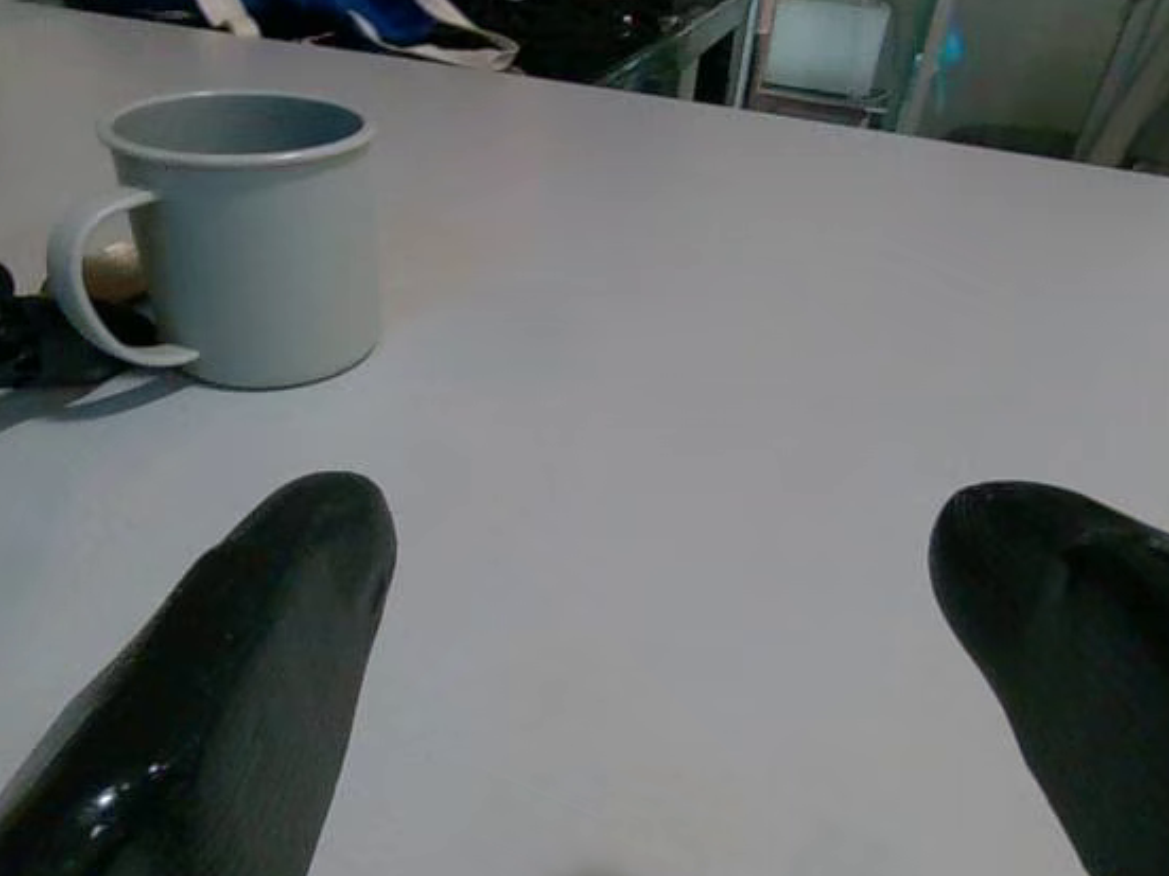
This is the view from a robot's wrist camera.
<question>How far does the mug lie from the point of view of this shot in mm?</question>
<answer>Around 250 mm</answer>
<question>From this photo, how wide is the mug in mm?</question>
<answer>Around 97 mm</answer>
